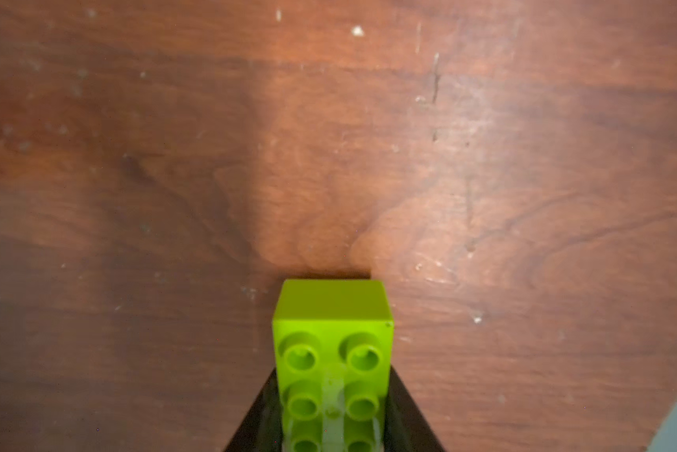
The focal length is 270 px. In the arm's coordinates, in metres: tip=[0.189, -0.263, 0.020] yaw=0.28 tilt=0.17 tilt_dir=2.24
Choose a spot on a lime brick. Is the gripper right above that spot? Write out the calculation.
Lime brick: pixel (333, 339)
Spot straight below the gripper: (335, 373)
Gap right in the image ≈ 0.000 m
Gap up in the image ≈ 0.027 m
Image right, in the arm's axes = (cos(yaw), sin(yaw)) = (cos(0.28), sin(0.28)) = (0.961, 0.276)
Image up, in the arm's axes = (-sin(yaw), cos(yaw)) = (-0.276, 0.961)
Move = gap right × image right + gap up × image up = 0.000 × (0.961, 0.276) + 0.027 × (-0.276, 0.961) = (-0.007, 0.026) m
Goal = tip + move = (0.189, -0.263) + (-0.007, 0.026) = (0.182, -0.237) m
Distance to move = √((-0.007)² + 0.026²) = 0.027 m
Lined up (within 0.02 m)? 0.027 ≥ 0.02, so no
